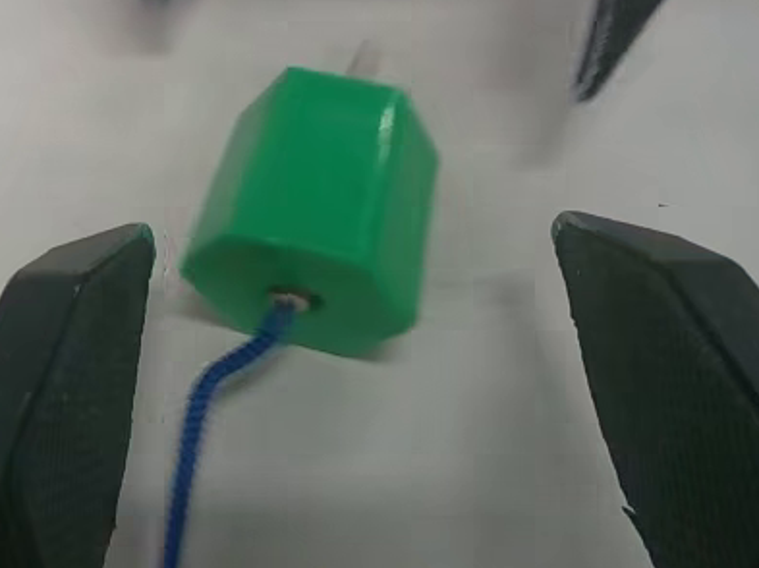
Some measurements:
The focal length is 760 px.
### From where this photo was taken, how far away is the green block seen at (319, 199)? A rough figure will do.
9 cm from the camera.

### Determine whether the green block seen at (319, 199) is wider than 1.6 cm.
yes

